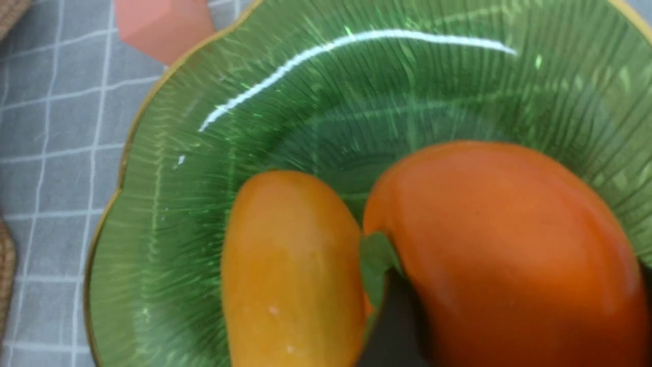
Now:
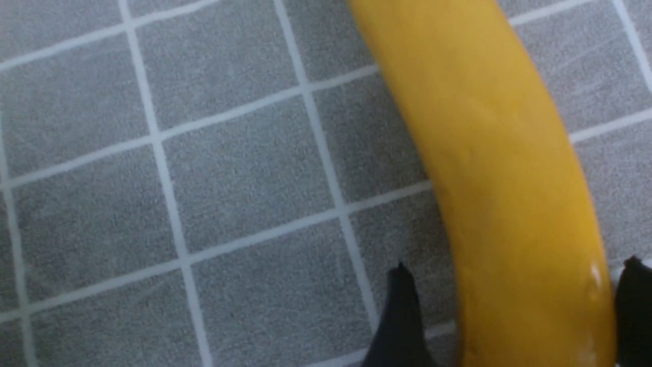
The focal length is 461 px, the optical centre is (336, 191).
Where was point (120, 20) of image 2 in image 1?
out of view
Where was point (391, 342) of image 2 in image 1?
on the gripper
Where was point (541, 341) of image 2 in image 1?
out of view
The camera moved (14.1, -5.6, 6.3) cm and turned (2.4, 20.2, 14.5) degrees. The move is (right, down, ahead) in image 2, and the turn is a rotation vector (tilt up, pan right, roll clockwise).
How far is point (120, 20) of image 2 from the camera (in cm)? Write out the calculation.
Same point in image 1: out of view, so can't triangulate
Depth by eye ≈ 15.5 cm
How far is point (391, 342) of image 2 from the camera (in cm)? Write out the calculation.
Same point in image 1: it moves with the camera, so can't triangulate
Depth by eye ≈ 8.4 cm
